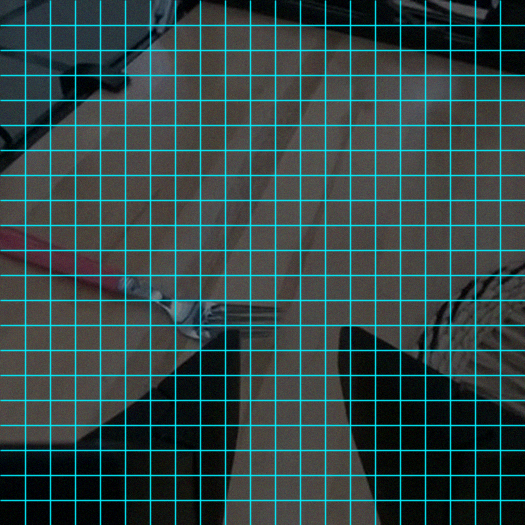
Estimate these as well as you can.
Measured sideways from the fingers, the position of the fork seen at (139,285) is 7 centimeters left.
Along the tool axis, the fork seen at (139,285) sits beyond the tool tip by 16 centimeters.
